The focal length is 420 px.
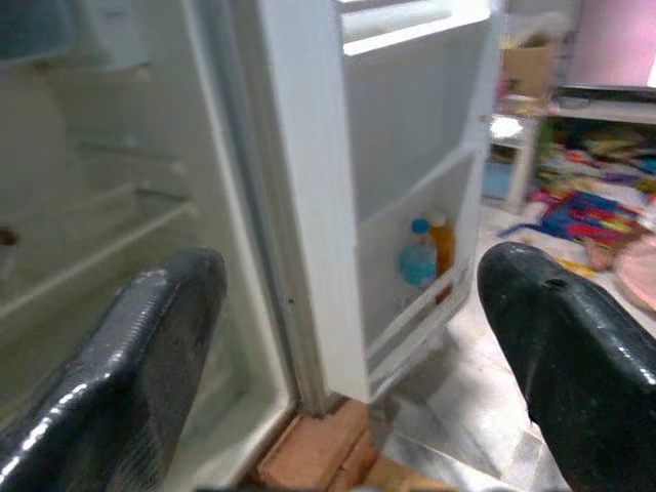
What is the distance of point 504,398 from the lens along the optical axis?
38.75 inches

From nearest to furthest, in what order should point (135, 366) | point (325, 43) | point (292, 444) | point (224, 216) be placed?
point (135, 366) < point (325, 43) < point (224, 216) < point (292, 444)

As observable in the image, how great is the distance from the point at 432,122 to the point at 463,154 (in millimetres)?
80

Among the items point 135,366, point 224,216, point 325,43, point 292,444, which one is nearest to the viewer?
point 135,366

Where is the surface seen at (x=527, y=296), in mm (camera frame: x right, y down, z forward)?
(40, 10, 84)

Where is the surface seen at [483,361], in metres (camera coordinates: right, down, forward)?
(0.396, 0.300, 1.079)

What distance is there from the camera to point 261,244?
21.78 inches

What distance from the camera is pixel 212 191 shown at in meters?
0.527

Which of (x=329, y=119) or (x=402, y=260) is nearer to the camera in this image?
(x=329, y=119)

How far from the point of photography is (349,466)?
2.560 feet

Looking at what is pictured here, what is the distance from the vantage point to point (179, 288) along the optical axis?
7.4 centimetres

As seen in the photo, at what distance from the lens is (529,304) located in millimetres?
83

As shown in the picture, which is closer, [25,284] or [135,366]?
[135,366]

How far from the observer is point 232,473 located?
26.02 inches

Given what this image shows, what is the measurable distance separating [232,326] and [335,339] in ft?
0.589

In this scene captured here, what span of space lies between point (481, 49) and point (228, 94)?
400mm

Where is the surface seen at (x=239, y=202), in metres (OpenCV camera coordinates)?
(-0.113, -0.053, 0.518)

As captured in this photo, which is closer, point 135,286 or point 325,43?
point 135,286

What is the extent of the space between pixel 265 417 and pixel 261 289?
0.281 metres

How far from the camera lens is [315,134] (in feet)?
1.460

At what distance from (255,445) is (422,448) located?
15.66 inches

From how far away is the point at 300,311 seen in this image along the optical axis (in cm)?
60.9
